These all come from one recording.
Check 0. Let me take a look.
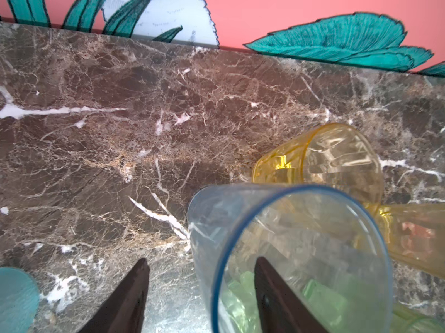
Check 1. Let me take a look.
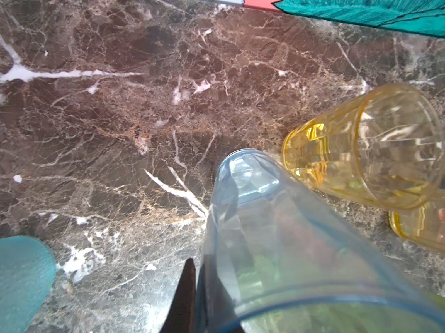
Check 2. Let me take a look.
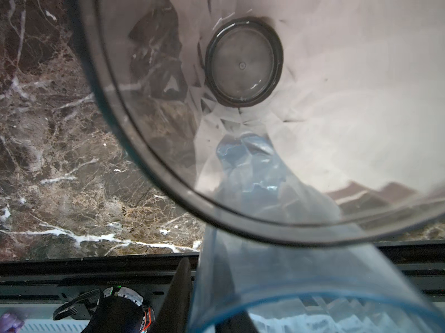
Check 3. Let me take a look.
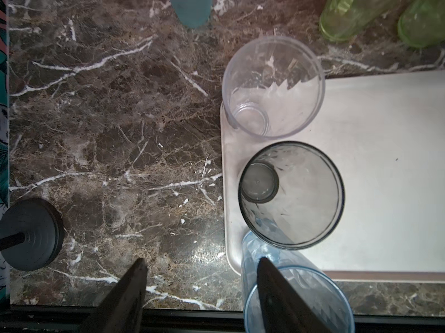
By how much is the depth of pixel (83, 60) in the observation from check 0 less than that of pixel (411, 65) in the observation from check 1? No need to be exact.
0.10 m

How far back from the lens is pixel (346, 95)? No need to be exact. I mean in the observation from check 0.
0.30 m

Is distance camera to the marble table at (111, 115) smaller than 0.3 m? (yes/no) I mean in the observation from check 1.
yes

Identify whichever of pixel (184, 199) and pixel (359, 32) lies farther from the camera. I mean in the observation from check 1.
pixel (359, 32)

